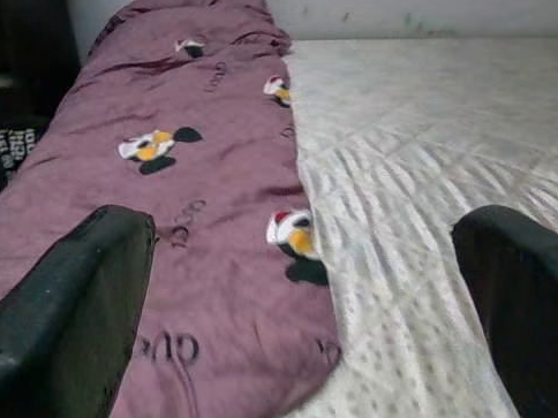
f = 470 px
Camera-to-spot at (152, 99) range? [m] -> 0.908 metres
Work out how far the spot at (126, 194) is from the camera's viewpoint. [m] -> 0.654 metres
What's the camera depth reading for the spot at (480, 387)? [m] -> 0.422 metres
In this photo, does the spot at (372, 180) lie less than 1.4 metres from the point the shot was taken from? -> yes
